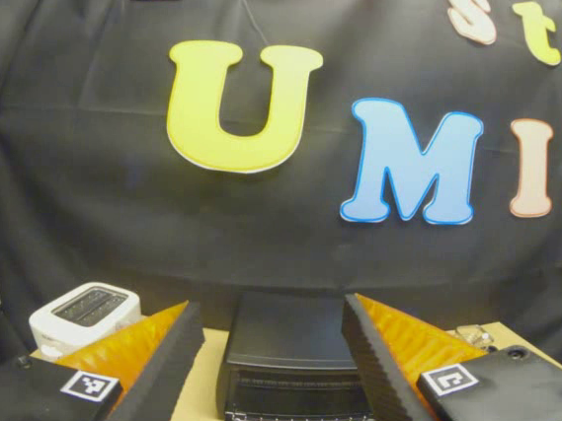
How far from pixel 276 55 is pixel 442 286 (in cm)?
78.2

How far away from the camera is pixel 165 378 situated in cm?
9.5

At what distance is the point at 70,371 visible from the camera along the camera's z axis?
0.071m

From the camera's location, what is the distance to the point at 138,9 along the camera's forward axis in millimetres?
606

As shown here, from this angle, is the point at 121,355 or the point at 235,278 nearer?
the point at 121,355

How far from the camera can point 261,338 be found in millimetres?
442

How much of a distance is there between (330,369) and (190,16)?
2.895 feet

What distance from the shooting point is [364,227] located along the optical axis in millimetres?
721

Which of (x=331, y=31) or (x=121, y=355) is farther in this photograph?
(x=331, y=31)

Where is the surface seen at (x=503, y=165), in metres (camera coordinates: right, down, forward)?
(0.613, -0.113, 0.705)

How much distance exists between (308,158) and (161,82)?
40.1cm

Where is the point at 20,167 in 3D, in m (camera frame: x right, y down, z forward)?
(-0.679, -0.098, 0.613)

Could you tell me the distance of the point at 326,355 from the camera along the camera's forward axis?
0.408 metres

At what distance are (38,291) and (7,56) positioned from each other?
30.06 inches

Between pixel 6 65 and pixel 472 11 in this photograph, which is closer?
pixel 6 65

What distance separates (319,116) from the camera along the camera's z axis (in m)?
0.673

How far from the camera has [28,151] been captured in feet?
1.999

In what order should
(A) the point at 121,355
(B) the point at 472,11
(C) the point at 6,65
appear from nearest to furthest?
(A) the point at 121,355 → (C) the point at 6,65 → (B) the point at 472,11

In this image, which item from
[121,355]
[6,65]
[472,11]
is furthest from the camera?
[472,11]

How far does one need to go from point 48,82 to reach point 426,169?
0.996m

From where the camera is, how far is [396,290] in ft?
2.425

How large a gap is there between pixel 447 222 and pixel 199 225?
60.6 cm

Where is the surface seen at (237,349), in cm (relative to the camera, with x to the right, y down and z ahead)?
(-5.7, 22.6, 40.5)
